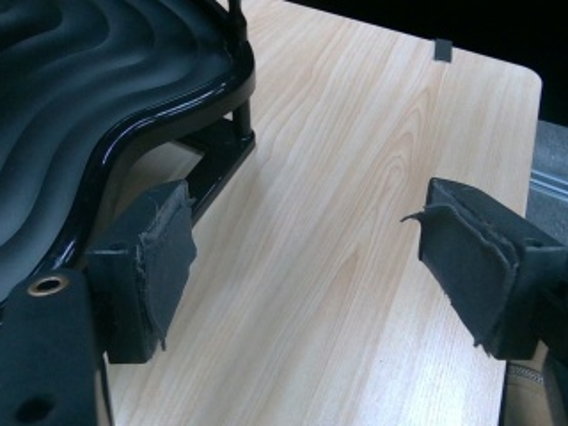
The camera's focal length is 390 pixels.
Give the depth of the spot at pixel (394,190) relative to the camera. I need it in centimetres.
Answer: 34.2 centimetres
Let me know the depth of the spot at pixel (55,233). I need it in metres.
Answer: 0.189 metres
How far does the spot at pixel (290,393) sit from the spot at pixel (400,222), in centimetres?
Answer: 16.2 centimetres
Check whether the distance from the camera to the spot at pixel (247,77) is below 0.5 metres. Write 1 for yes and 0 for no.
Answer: 1
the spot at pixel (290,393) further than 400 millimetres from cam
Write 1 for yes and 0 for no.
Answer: 0
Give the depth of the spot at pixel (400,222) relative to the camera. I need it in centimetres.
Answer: 32.3 centimetres
